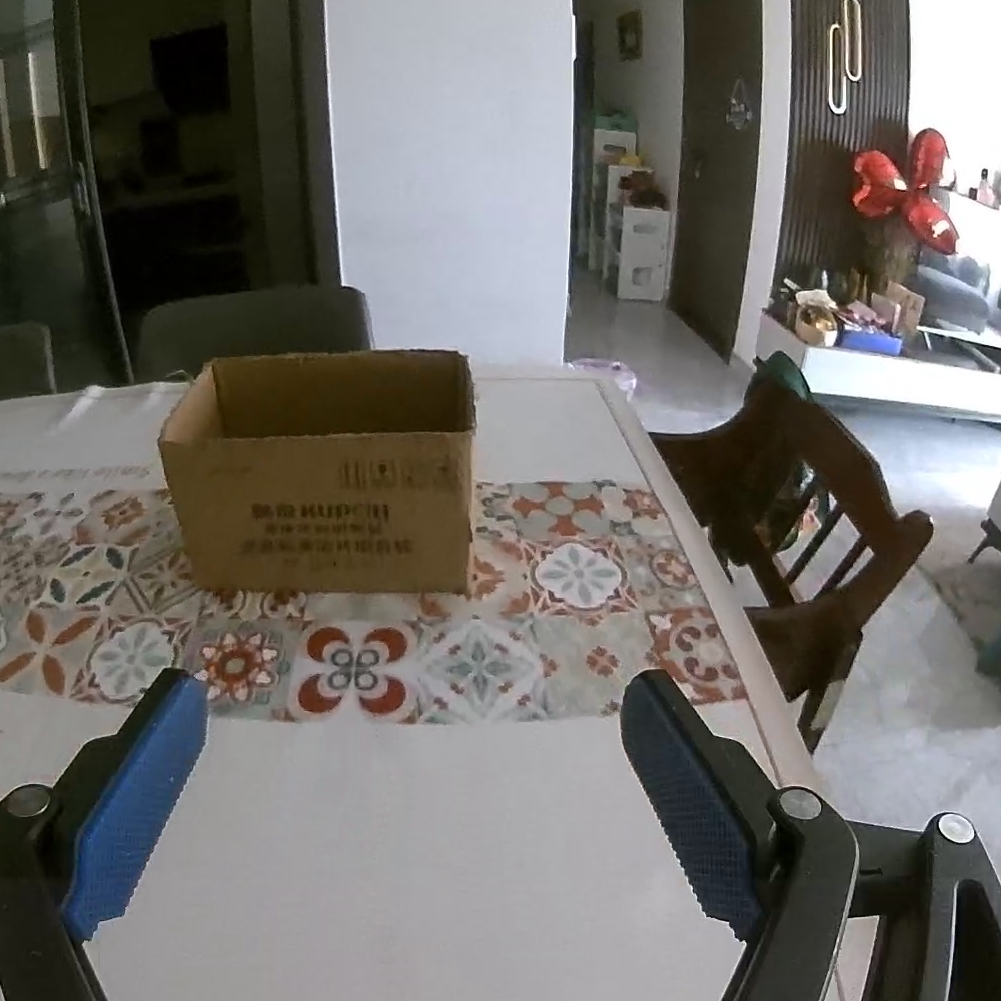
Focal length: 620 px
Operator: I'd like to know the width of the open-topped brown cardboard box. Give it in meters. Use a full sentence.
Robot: The span of the open-topped brown cardboard box from edge to edge is 0.223m.
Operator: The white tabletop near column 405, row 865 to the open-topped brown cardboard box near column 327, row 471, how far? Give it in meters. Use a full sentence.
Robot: Measured point to point, the white tabletop and the open-topped brown cardboard box are 0.260m apart.
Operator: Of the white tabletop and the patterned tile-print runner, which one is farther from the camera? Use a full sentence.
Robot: Of the patterned tile-print runner and the white tabletop, the more remote from the camera is the patterned tile-print runner.
